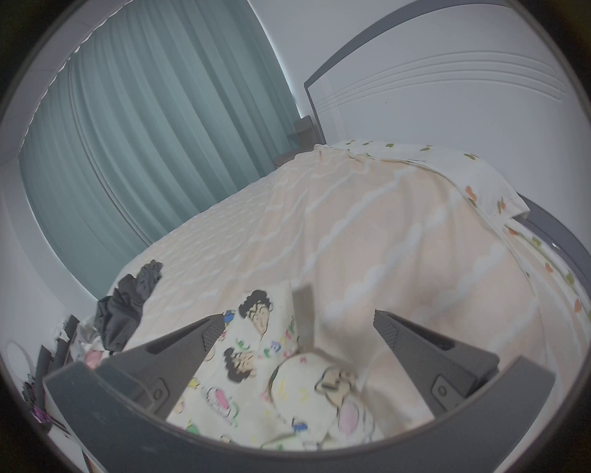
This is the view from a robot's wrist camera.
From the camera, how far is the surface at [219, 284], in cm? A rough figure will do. 32
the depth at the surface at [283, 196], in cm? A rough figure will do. 41
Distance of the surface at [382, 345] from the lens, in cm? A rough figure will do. 12
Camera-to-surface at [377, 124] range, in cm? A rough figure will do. 46
